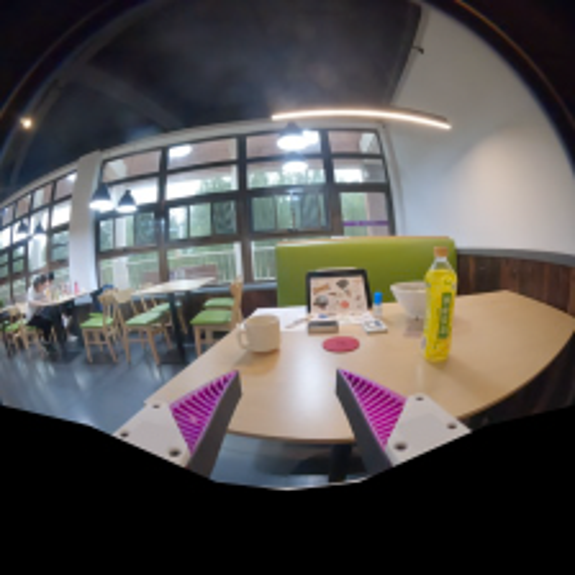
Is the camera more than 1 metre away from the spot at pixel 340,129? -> yes
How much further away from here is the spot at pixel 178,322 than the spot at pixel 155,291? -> Seen from the camera, the spot at pixel 178,322 lies further off than the spot at pixel 155,291 by about 0.29 metres.
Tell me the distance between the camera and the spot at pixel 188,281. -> Seen from the camera, the spot at pixel 188,281 lies at a depth of 2.53 metres.
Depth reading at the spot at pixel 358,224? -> The spot at pixel 358,224 lies at roughly 3.09 metres from the camera.
